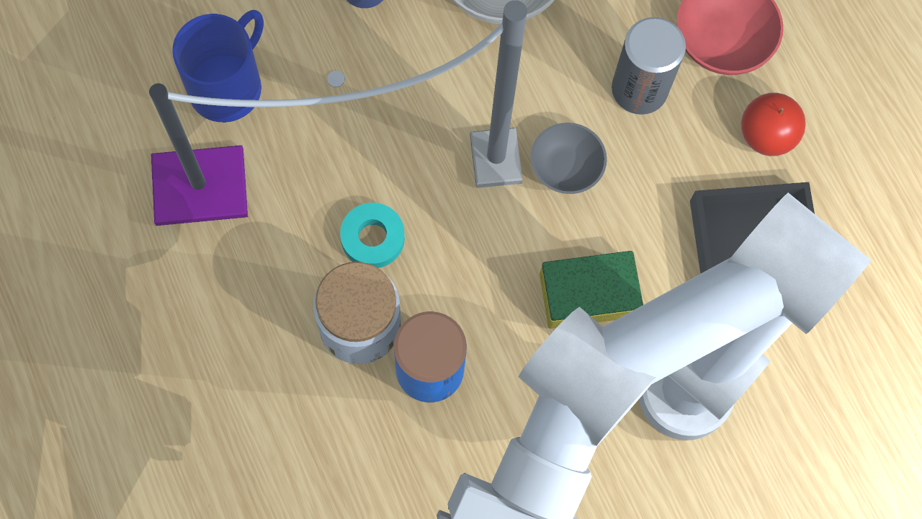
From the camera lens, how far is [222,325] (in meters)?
1.537

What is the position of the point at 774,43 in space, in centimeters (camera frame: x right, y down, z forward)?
(36.3, -25.0, 162.5)

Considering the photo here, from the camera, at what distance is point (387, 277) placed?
1.450m

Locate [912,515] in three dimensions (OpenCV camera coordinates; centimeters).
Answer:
(48.1, 27.2, 149.4)

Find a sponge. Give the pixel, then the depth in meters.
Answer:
(591, 287), 1.518 meters

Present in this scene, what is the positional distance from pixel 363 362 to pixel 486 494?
430 mm

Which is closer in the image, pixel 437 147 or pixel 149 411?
pixel 149 411

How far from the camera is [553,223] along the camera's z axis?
62.27 inches

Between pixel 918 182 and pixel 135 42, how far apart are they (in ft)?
3.009

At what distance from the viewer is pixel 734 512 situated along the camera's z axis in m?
1.490

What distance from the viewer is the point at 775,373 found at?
1.536 m

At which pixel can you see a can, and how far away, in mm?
(430, 356), 1420 mm

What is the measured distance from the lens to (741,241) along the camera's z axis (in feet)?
5.175

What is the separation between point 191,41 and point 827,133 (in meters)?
0.731

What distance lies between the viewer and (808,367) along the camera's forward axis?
1.539m

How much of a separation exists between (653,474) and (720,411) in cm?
17.6

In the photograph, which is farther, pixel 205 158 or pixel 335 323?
pixel 205 158

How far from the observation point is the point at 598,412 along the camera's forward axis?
1089mm

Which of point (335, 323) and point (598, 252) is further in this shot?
point (598, 252)
